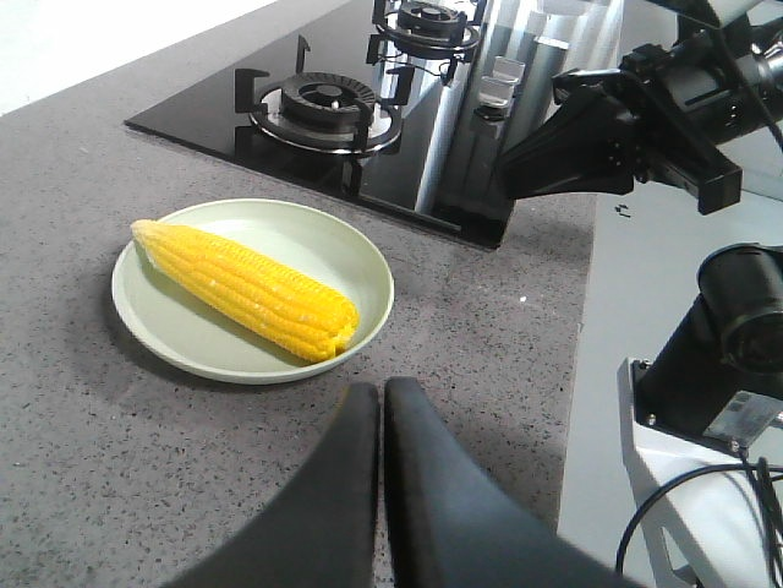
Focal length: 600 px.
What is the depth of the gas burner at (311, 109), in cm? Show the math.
Physical size ~ 15.2 cm
Edges: (259, 100), (400, 126)
Size in pixels = sqrt((400 - 259)**2 + (126 - 100)**2) = 143 px
Depth = focal length * physical size / size in pixels = 600 * 15.2 / 143 = 63.8 cm
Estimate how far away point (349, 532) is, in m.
0.068
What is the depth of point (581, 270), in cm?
52.7
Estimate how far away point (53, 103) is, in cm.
60.7
